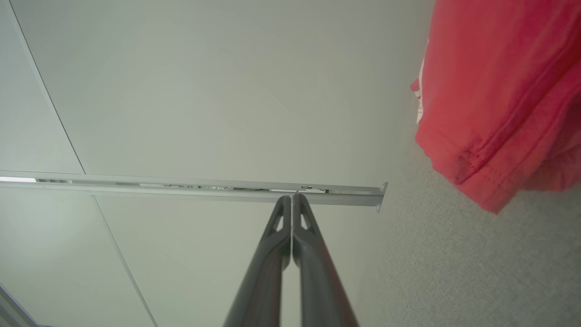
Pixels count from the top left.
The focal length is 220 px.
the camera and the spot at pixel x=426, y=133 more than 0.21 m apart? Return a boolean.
False
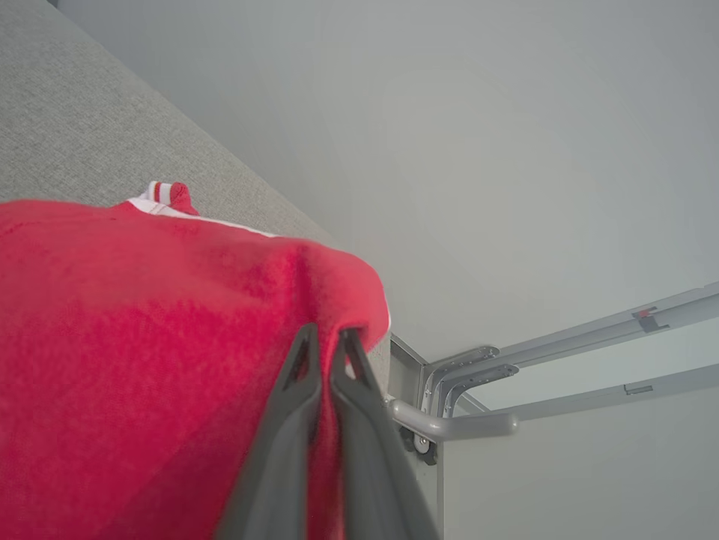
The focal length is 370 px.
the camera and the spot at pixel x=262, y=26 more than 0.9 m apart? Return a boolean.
False
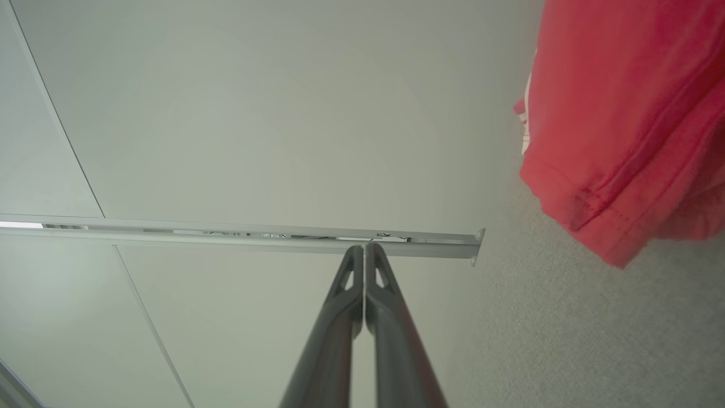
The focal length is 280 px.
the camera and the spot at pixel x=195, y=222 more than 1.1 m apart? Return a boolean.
False
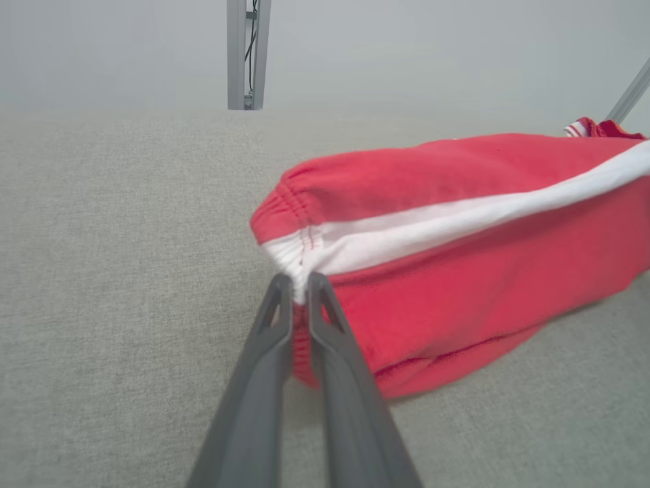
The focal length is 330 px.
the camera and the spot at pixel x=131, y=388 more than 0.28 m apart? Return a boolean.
False
